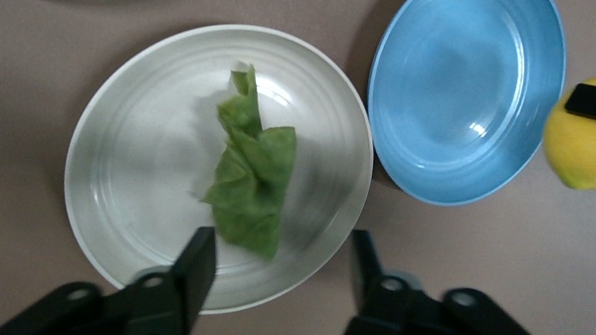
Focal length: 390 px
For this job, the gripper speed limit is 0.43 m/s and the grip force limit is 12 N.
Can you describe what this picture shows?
A black gripper is over a table with a green leafy piece on a pale plate, an empty blue plate and a yellow lemon-like object partly in view.
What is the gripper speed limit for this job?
0.43 m/s
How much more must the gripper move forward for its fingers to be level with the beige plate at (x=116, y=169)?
It's 7.1 centimeters.
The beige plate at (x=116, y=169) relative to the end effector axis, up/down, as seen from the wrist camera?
2.2 centimeters up in the tool frame.
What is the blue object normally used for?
It is normally used for holding or serving food.
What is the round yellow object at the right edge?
It looks like a lemon.
